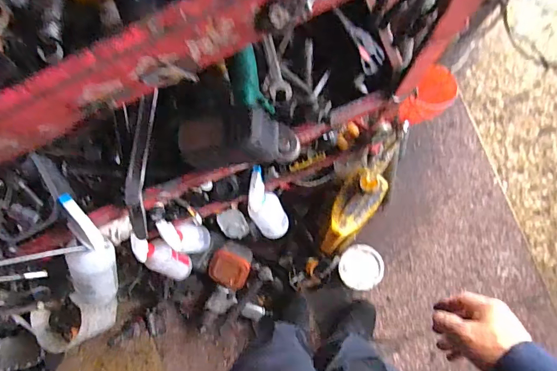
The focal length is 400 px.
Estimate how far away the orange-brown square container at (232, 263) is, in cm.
122.9
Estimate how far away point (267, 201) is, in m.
0.880
